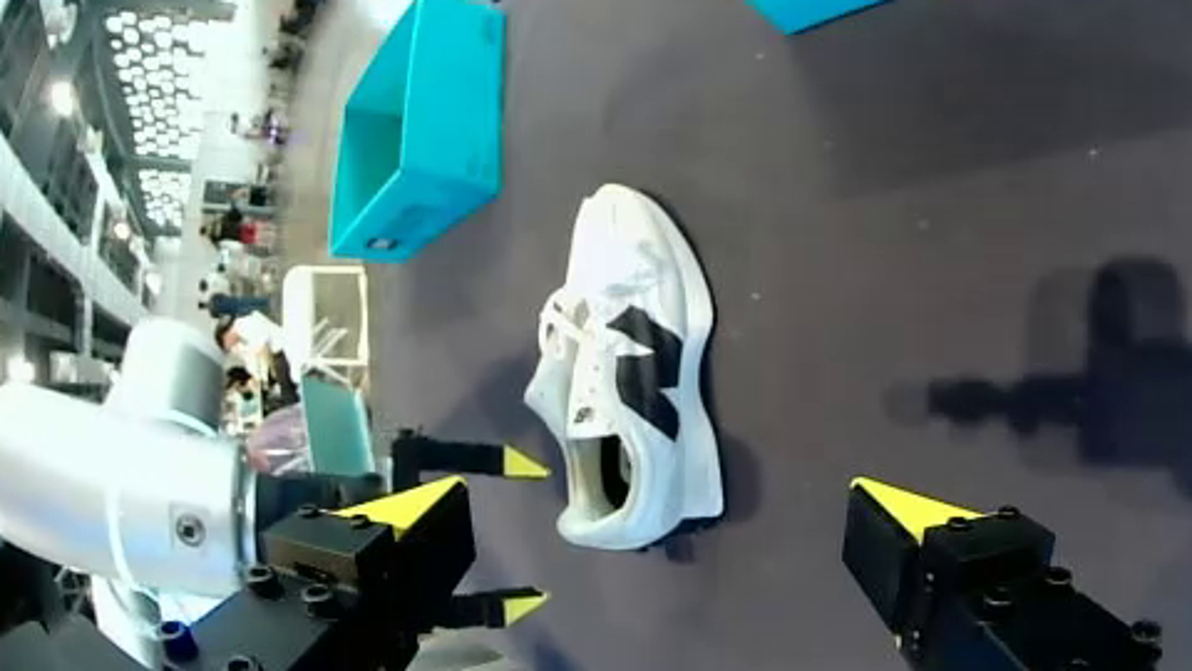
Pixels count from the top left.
[request] Nudge the shoe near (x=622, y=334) a little rightward in the picture: are the shoebox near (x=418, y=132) and the shoe then closer together or further apart?
[reply] further apart
[request] If a bug swapped left and right in a detector, which object would it wrongly call the right one, the shoe or the shoebox?
[reply] the shoebox
[request] If this were one lens of a stereo pair, which would show the smaller disparity between left and right images: the shoe or the shoebox?
[reply] the shoebox
[request] If you slide a sheet of paper down over the printed photo from its top edge, which of the shoebox or the shoe gets hidden first?
[reply] the shoebox
